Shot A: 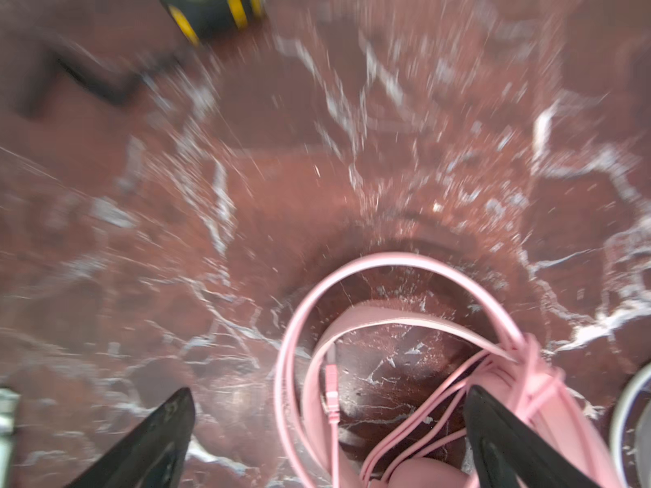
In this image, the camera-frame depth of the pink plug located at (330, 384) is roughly 199 mm.
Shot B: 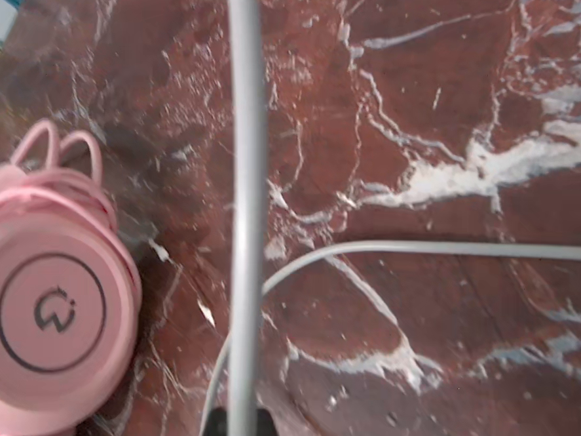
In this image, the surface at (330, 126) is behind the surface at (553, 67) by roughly 45 mm.
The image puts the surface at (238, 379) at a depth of 77 mm.
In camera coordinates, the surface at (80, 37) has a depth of 378 mm.
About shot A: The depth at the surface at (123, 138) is 213 mm.
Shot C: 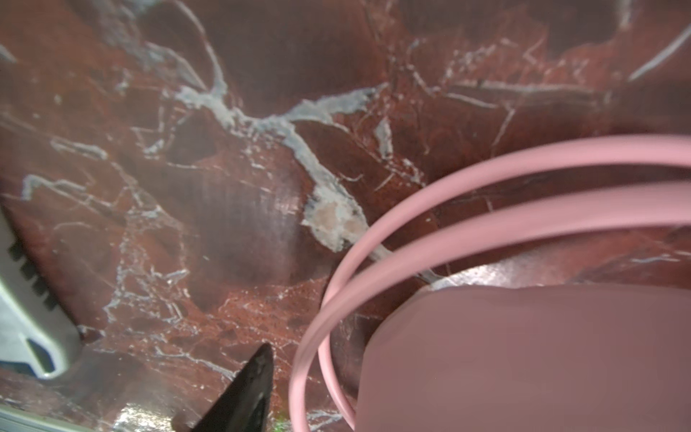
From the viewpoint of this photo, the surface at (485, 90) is 64 mm away.
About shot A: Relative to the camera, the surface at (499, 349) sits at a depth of 189 mm.
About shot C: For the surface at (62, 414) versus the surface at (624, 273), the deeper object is the surface at (62, 414).
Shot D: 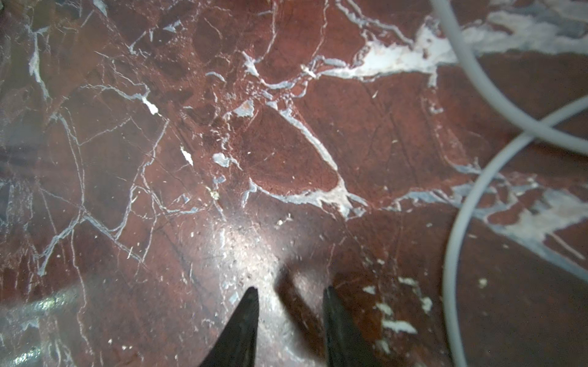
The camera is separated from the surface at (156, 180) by 145 mm.
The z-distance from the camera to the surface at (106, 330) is 150 mm.
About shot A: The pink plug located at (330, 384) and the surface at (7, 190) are 280 mm apart.
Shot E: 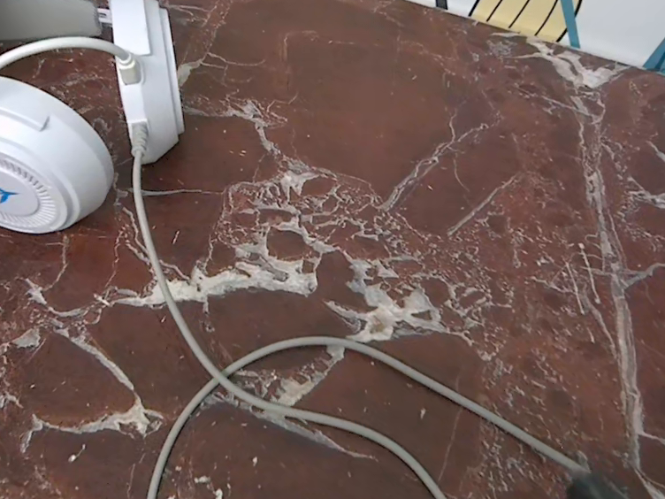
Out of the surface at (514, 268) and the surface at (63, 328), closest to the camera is the surface at (63, 328).
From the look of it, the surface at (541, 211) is 389 mm from the camera.
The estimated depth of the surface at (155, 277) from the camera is 336 mm.
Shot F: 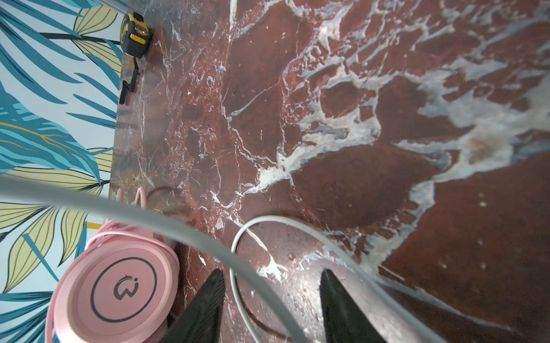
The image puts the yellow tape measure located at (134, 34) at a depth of 332 mm.
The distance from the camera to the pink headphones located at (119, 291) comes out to 187 mm.
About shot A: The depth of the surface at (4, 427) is 216 mm.
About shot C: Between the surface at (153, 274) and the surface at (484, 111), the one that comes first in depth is the surface at (484, 111).
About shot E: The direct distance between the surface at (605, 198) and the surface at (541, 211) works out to 45 mm.
